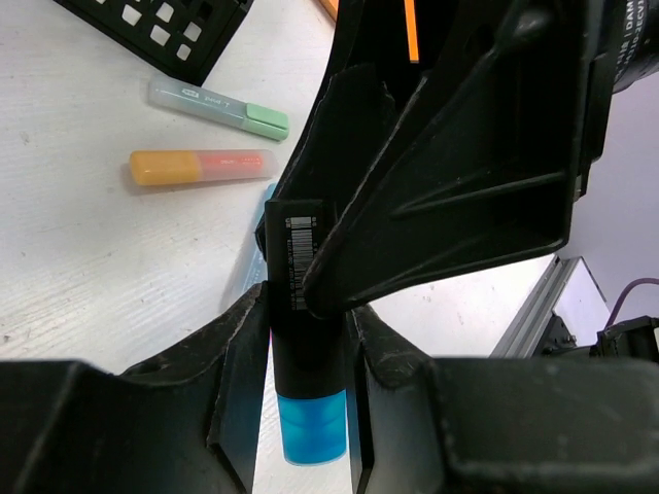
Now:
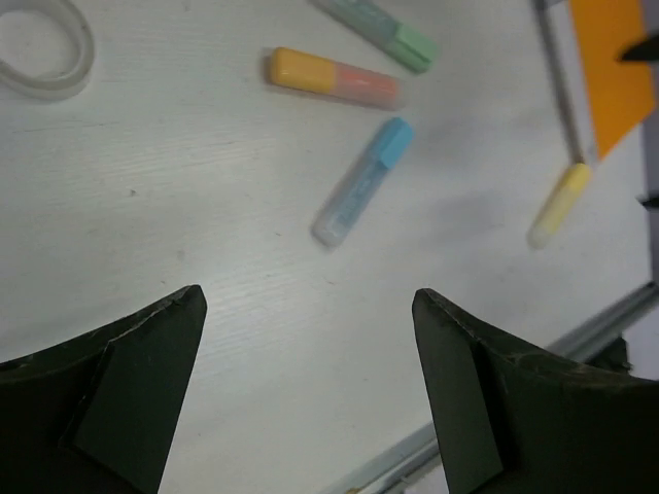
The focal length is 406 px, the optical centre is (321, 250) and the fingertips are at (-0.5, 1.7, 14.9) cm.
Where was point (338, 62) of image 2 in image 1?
[197, 150]
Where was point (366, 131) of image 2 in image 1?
[248, 203]
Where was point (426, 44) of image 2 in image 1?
[277, 115]
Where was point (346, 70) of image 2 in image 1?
[207, 155]
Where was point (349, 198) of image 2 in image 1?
[250, 270]
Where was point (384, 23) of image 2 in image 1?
[232, 107]
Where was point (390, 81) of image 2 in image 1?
[255, 154]
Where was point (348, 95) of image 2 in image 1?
[218, 176]
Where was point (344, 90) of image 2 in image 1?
[212, 173]
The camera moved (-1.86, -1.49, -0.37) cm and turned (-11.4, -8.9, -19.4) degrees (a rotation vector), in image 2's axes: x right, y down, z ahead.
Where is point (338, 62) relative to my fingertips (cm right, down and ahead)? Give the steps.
Same point in image 1: (197, 150)
Lens distortion: small
With the camera's turn undone = (197, 150) rotated by (11.4, 8.9, 19.4) degrees = (311, 37)
Parallax in x = 311 − 338 = -27 px
Pixels from centre = 311 − 321 = -10 px
Depth = (focal length × move right − pixels from centre × move ahead) / parallax = (406 × (-1.86) − (-10) × (-0.37)) / (-27) = (-755.16 − 3.7) / (-27) = -758.86 / (-27) = 28.1 cm
Right of the camera ≈ 1.2 cm
Down from the camera ≈ -13.2 cm
Offset = (right, down, depth) − fingertips = (1.2, -13.2, 28.1) − (-0.5, 1.7, 14.9) = (1.7, -14.9, 13.2) cm
Would closing now pinch that exact spot? no
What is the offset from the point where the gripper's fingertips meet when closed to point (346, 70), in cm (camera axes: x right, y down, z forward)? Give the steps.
Same point in image 1: (207, 155)
Lens distortion: small
With the camera's turn undone = (207, 155) rotated by (11.4, 8.9, 19.4) degrees = (319, 45)
Parallax in x = 319 − 346 = -27 px
Pixels from centre = 319 − 321 = -2 px
Depth = (focal length × move right − pixels from centre × move ahead) / parallax = (406 × (-1.86) − (-2) × (-0.37)) / (-27) = (-755.16 − 0.74) / (-27) = -755.9 / (-27) = 28.0 cm
Right of the camera ≈ 1.7 cm
Down from the camera ≈ -12.6 cm
Offset = (right, down, depth) − fingertips = (1.7, -12.6, 28.0) − (-0.5, 1.7, 14.9) = (2.2, -14.3, 13.1) cm
Would closing now pinch that exact spot? no
